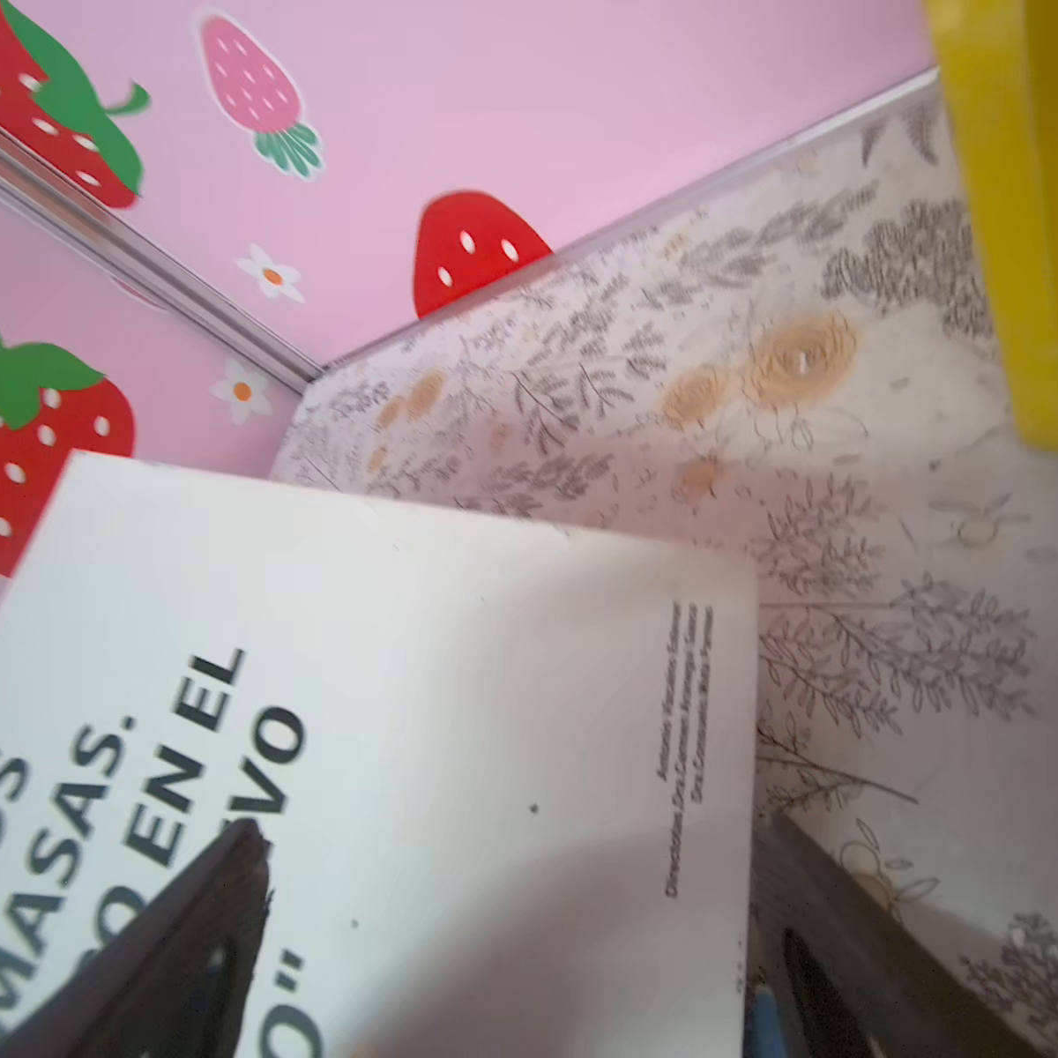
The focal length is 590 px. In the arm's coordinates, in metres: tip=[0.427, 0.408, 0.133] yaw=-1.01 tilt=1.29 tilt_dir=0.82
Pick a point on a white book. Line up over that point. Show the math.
White book: at (463, 696)
Spot straight below the gripper: (768, 935)
Gap right in the image ≈ -0.023 m
Gap up in the image ≈ 0.037 m
Image right, in the arm's axes = (cos(yaw), sin(yaw)) = (cos(-1.01), sin(-1.01)) = (0.532, -0.847)
Image up, in the arm's axes = (-sin(yaw), cos(yaw)) = (0.847, 0.532)
Move = gap right * image right + gap up * image up = -0.023 * (0.532, -0.847) + 0.037 * (0.847, 0.532) = (0.019, 0.039) m
New position = tip + move = (0.427, 0.408) + (0.019, 0.039) = (0.446, 0.447) m
Length of the move = sqrt(0.019^2 + 0.039^2) = 0.043 m
Lined up already (within 0.02 m)? 0.043 >= 0.02, so no
